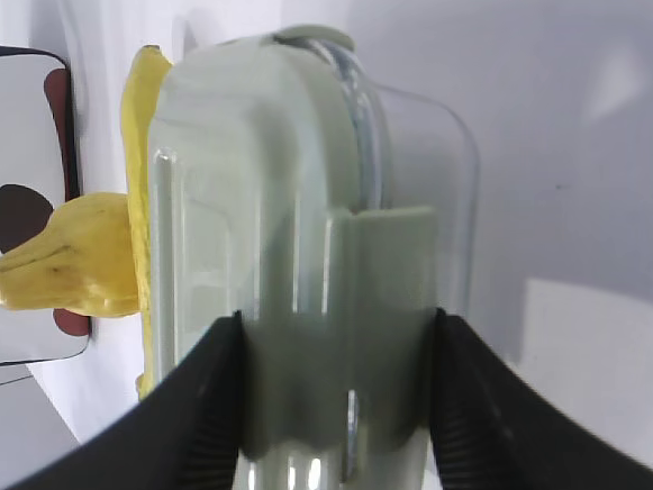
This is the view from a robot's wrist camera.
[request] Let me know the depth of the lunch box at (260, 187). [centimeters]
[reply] 10.3 cm
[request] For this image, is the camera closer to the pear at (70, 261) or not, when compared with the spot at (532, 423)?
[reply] nope
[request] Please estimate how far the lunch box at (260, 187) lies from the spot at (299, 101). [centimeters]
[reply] 1.7 cm
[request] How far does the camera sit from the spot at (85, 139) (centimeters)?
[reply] 41.6 cm
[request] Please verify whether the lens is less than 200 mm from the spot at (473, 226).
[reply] yep
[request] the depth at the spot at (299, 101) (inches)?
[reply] 4.0 in
